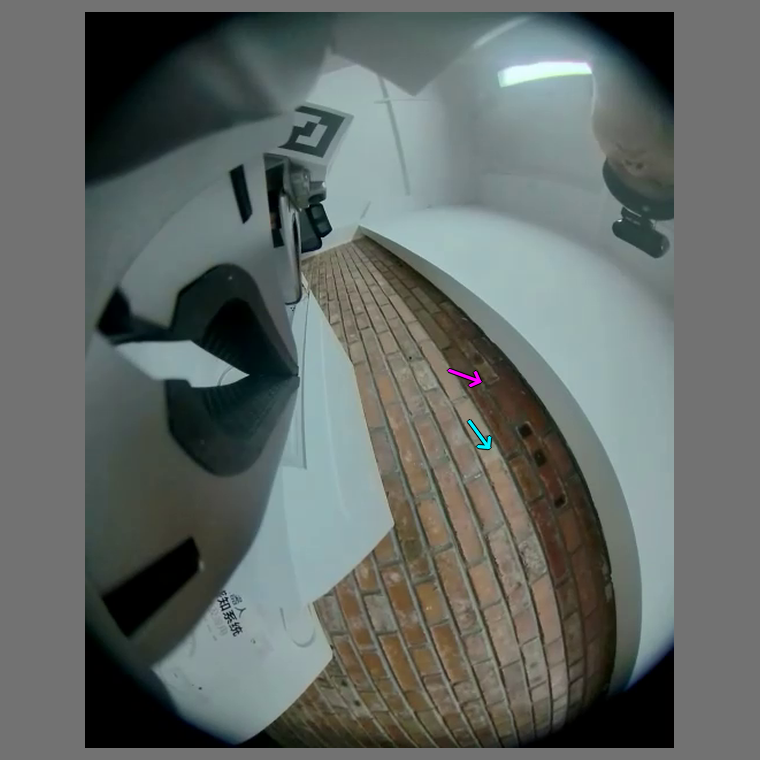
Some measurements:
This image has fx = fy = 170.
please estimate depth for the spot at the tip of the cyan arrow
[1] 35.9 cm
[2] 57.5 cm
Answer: 1
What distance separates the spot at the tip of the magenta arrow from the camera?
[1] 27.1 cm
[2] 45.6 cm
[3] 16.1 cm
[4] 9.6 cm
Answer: 2
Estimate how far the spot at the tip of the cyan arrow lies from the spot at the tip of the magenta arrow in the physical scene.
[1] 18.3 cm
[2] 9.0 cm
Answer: 1
